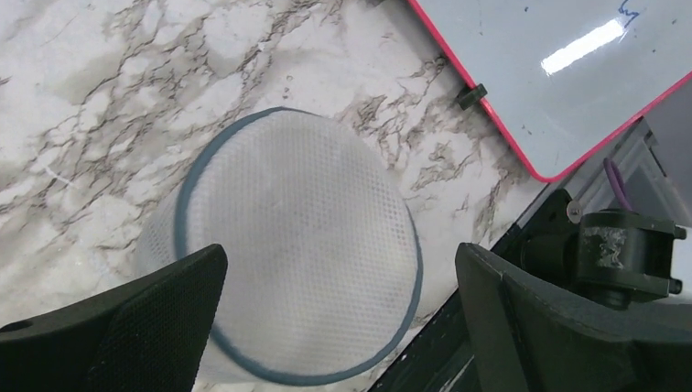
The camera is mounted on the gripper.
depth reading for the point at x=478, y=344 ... 4.7 inches
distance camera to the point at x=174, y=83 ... 13.1 inches
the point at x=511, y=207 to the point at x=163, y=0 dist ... 16.1 inches
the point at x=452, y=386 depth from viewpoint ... 15.7 inches
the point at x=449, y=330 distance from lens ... 16.1 inches
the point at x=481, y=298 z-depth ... 4.6 inches
